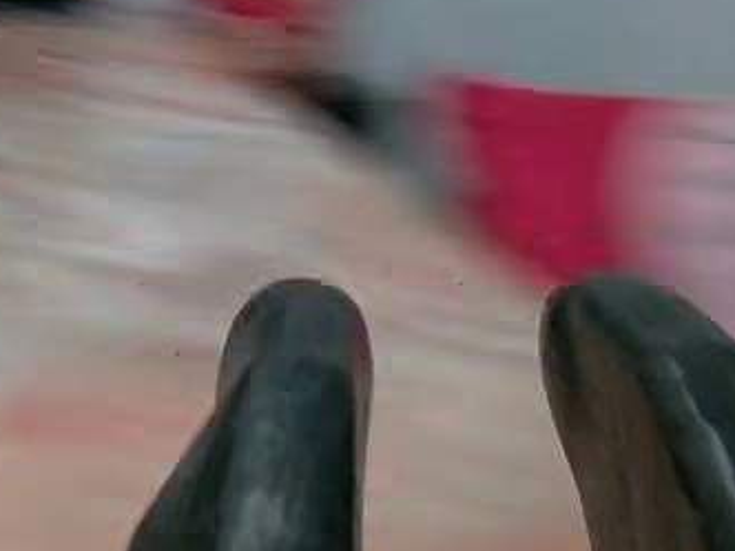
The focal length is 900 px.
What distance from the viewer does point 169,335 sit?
1.108 ft

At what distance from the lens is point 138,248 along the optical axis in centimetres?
40.6

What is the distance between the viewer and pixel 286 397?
0.070m

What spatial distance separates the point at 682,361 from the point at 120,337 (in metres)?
0.284

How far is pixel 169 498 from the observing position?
0.209ft

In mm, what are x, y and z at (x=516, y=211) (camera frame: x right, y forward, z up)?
(137, 849, 59)

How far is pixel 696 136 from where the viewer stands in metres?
0.924

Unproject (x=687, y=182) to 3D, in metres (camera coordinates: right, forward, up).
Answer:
(0.313, 0.907, 0.091)

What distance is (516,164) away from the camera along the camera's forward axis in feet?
2.820

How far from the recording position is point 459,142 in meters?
0.875

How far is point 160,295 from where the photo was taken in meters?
0.367

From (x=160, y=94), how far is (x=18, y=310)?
0.523 m

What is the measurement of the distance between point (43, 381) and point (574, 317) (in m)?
0.245

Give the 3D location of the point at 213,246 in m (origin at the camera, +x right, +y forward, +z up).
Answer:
(-0.073, 0.421, 0.013)

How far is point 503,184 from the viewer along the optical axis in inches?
33.70

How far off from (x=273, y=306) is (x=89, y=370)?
236mm
